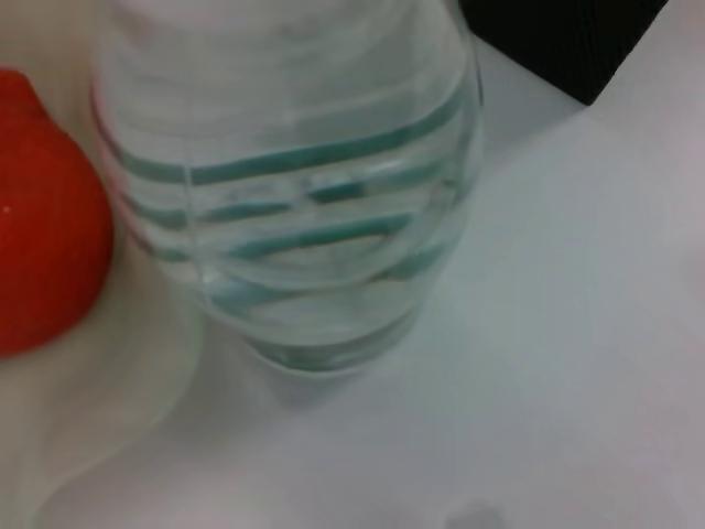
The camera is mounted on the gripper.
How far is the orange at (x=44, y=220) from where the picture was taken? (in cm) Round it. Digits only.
17
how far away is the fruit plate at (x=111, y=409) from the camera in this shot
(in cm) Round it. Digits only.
20
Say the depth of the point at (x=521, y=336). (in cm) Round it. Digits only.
20
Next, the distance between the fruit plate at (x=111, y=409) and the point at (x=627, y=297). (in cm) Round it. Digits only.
16
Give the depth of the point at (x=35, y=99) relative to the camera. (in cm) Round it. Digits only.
21
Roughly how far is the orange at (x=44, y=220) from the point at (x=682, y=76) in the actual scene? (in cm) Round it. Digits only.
20
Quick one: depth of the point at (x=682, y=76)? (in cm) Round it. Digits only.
23
